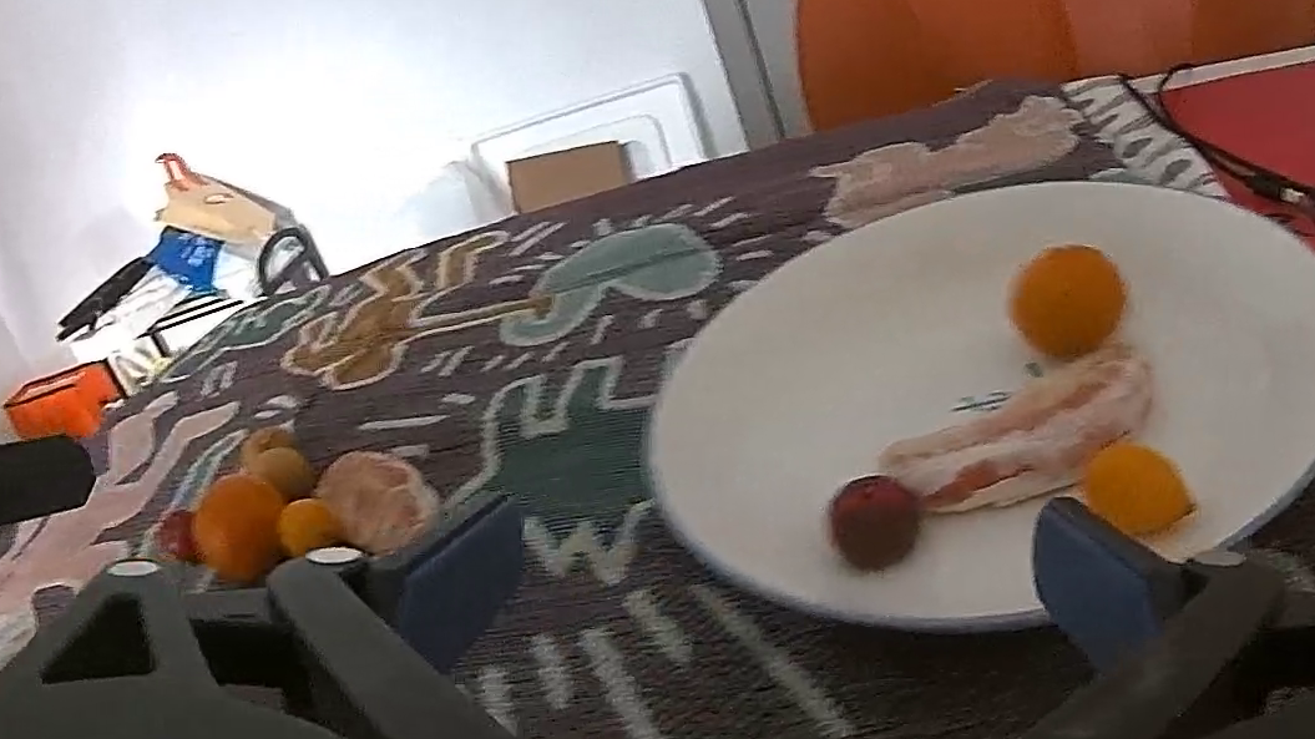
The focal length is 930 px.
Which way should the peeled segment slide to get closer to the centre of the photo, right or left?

Left.

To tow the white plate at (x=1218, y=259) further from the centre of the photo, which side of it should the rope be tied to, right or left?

Right.

